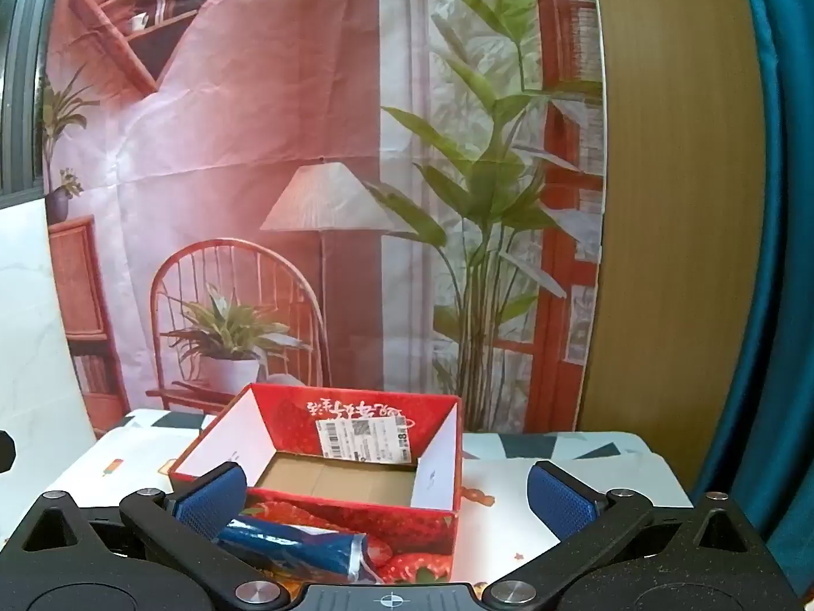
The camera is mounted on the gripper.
Suppose I flip the picture like a mirror. Where does the white barcode label at (366, 440) land relative to the plant at (492, 185): right or left?
1) right
2) left
1)
If you spun the picture half a turn, which of the white barcode label at (366, 440) or the plant at (492, 185) would sit lower in the frame?
1) the white barcode label
2) the plant
2)
To increase the gap between the white barcode label at (366, 440) and the plant at (492, 185) by moving only the white barcode label at (366, 440), do I sweep it right or left in the image?
1) right
2) left
2)
After a quarter turn clockwise of the image, which of the plant at (492, 185) or the white barcode label at (366, 440) lies closer to the left edge?
1) the plant
2) the white barcode label
2)
